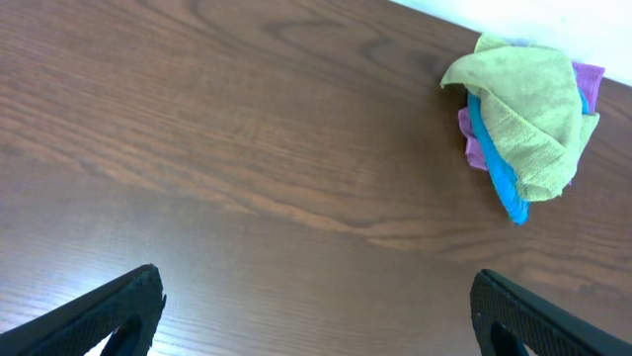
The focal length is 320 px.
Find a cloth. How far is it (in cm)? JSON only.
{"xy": [540, 130], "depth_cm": 39.6}
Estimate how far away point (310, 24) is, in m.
0.44
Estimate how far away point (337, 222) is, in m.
0.40
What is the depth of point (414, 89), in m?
0.46
